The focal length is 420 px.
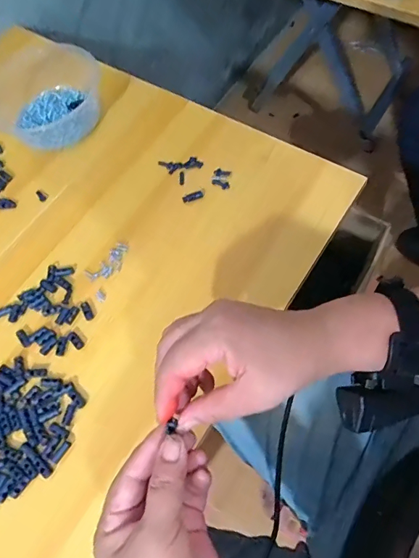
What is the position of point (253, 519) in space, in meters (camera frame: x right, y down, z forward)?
(0.082, 0.437, 0.772)

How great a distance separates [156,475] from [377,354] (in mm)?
161

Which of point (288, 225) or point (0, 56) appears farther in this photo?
point (0, 56)

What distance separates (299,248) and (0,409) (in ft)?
1.035

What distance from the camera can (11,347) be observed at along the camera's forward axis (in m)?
0.420

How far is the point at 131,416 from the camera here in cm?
38.7

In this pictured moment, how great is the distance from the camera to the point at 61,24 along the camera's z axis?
0.685 metres

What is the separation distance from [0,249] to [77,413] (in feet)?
0.670

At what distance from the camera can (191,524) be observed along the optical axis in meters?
0.294

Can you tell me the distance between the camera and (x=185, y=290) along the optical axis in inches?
16.90

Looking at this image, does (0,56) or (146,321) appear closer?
(146,321)

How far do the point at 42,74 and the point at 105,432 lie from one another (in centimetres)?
45.9

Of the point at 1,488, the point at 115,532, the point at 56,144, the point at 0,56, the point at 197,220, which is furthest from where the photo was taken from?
the point at 0,56

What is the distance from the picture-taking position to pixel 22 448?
379 mm

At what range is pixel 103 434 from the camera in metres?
0.381

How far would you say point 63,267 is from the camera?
44.7cm

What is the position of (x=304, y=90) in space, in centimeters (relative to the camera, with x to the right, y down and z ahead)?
(25.1, -49.4, 105.6)

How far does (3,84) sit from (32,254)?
26.5 cm

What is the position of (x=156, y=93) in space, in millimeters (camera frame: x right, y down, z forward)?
(-65, -234, 523)

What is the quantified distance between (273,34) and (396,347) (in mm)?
928

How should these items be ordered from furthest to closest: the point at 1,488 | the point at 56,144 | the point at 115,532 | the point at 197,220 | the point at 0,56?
1. the point at 0,56
2. the point at 56,144
3. the point at 197,220
4. the point at 1,488
5. the point at 115,532

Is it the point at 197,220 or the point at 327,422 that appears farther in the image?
the point at 197,220

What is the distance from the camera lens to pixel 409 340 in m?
0.268
